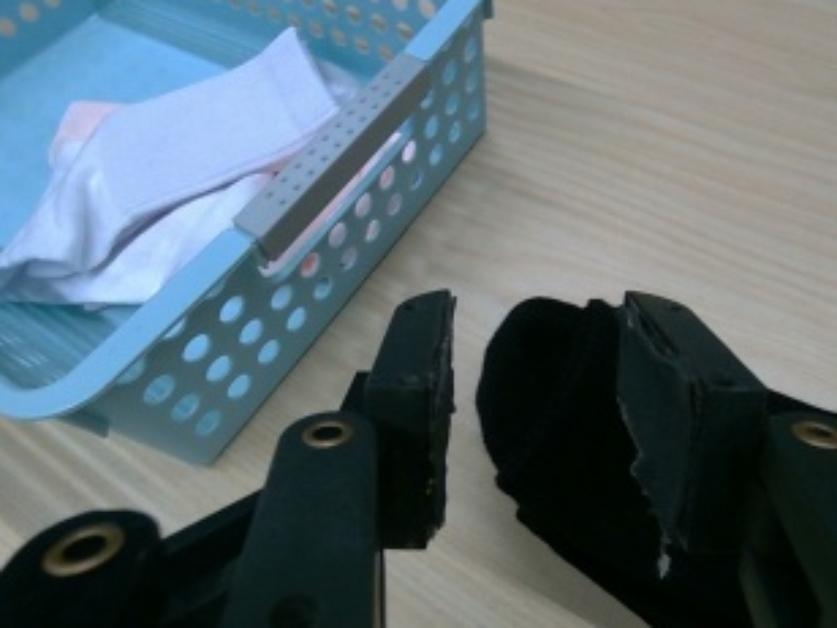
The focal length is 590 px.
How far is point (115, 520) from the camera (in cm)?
5.8
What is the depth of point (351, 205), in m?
0.206
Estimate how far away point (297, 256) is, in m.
0.193
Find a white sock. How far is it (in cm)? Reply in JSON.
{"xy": [186, 153], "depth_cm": 25.6}
